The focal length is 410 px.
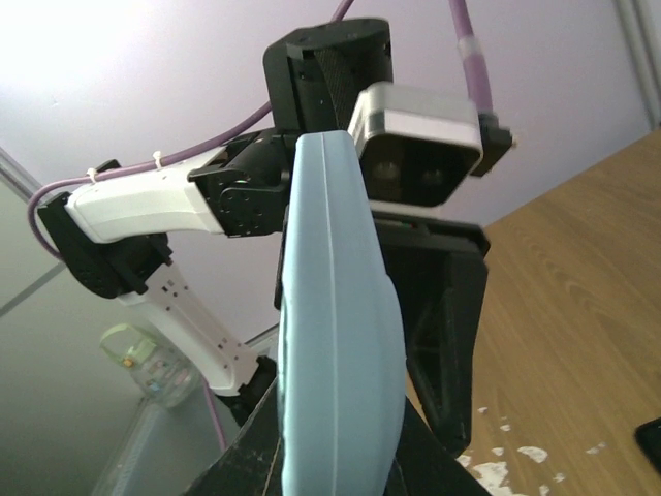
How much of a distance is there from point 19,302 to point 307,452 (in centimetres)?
113.1

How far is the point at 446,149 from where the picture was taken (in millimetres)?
136

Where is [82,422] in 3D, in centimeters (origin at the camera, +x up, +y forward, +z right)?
(-46.9, 108.9, -68.1)

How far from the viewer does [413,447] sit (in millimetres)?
62

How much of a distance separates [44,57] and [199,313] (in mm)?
513

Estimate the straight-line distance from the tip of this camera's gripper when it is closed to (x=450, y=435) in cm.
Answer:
8.0

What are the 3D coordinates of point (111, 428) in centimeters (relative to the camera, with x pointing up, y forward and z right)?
(-49.2, 110.2, -60.9)

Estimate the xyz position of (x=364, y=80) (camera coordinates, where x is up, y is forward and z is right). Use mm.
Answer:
(89, 213, 17)

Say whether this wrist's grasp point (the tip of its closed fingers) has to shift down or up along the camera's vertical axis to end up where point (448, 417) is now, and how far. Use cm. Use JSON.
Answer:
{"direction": "down", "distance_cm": 3.1}

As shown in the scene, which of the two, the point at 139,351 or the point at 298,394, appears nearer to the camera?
the point at 298,394

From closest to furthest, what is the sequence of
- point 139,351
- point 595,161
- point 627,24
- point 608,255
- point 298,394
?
point 298,394, point 608,255, point 627,24, point 595,161, point 139,351

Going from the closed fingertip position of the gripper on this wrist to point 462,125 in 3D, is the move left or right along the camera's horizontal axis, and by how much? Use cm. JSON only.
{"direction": "right", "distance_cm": 4.4}

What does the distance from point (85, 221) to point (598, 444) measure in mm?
535

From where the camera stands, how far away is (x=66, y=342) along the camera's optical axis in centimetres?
97.6

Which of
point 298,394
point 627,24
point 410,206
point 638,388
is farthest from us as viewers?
point 627,24

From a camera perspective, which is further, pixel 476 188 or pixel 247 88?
pixel 476 188

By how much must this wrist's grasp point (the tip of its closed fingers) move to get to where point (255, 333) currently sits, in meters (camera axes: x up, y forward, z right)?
(-0.161, 0.843, -0.178)

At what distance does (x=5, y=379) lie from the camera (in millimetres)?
1017

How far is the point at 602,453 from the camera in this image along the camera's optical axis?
368 mm

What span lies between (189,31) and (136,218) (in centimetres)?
42.3

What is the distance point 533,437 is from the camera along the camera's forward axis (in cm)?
41.4

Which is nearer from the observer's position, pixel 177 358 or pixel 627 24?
pixel 627 24

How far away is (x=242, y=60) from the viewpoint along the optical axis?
0.659m

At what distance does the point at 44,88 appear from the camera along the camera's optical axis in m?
0.669

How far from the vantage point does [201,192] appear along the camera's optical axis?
30.3 centimetres

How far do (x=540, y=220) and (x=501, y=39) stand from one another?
0.989 ft

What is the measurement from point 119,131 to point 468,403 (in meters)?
0.747
